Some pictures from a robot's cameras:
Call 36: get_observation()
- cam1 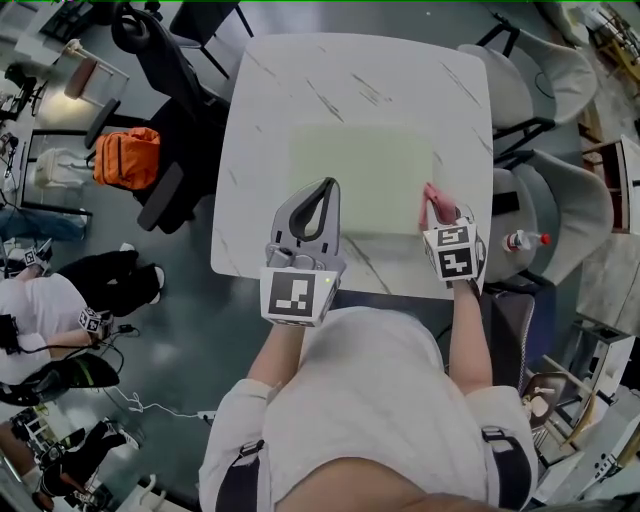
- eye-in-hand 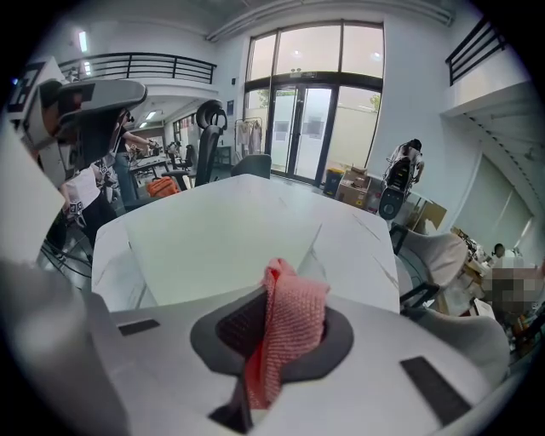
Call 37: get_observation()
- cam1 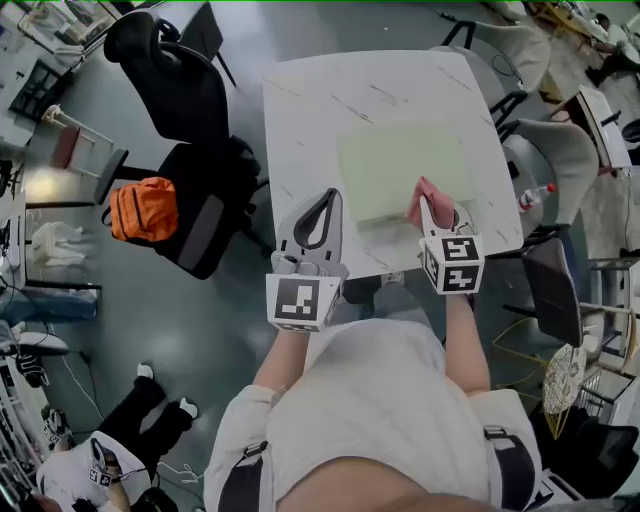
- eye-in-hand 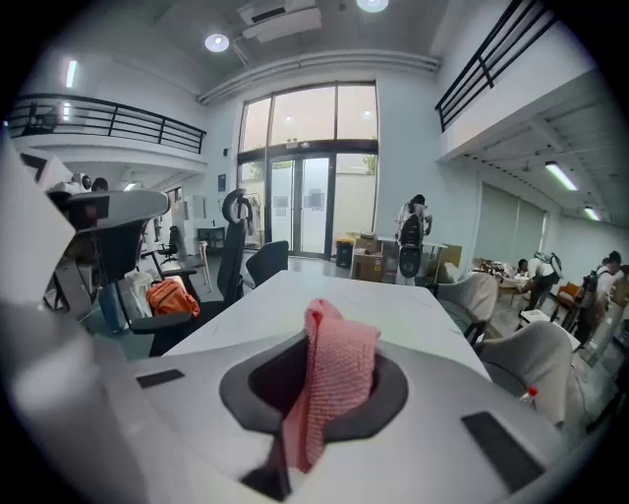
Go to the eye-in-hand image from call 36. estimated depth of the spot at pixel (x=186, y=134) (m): 4.04
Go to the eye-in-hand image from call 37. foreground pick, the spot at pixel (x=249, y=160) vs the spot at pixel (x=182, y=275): spot at pixel (x=182, y=275)
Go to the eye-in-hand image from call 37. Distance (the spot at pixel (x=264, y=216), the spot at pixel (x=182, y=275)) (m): 2.98
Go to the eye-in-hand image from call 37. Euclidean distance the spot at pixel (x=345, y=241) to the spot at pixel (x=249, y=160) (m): 3.23
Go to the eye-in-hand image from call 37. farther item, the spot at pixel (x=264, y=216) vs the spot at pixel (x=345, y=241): spot at pixel (x=264, y=216)
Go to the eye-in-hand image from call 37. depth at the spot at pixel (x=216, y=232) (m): 3.56
